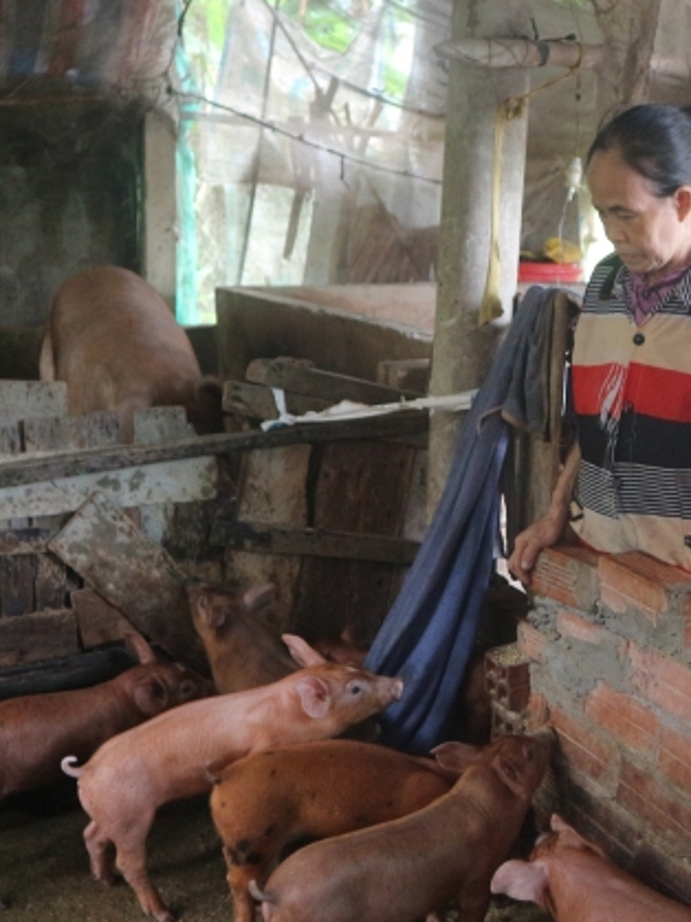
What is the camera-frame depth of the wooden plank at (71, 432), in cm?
390.2
